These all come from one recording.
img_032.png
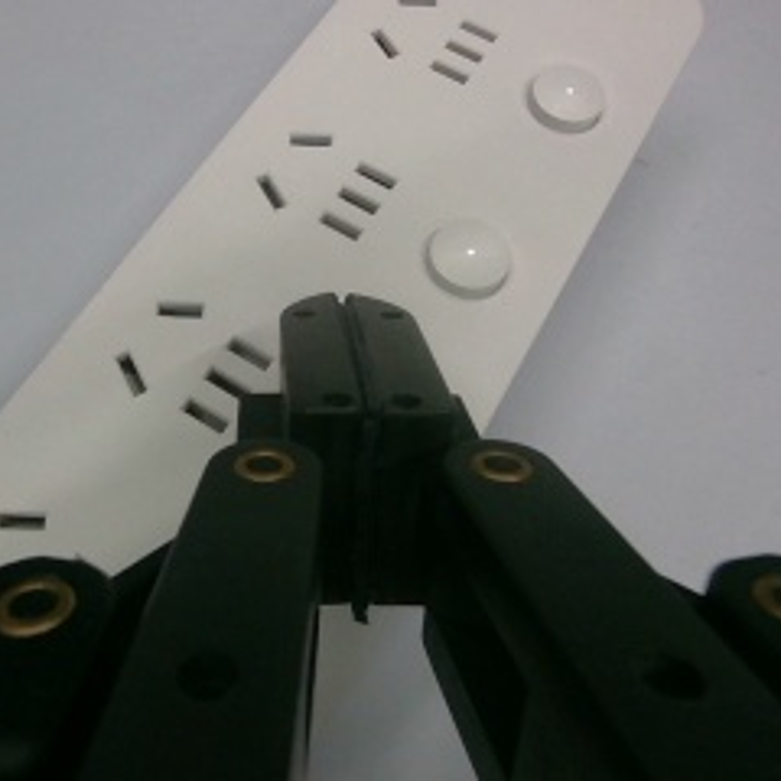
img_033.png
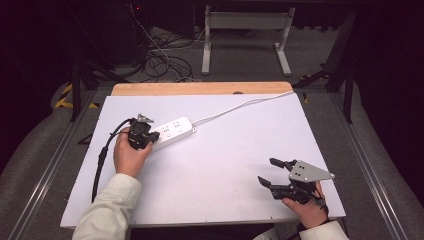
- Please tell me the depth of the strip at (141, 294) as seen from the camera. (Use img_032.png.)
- Its depth is about 5.0 in.
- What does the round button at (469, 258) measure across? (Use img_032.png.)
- 0.6 in
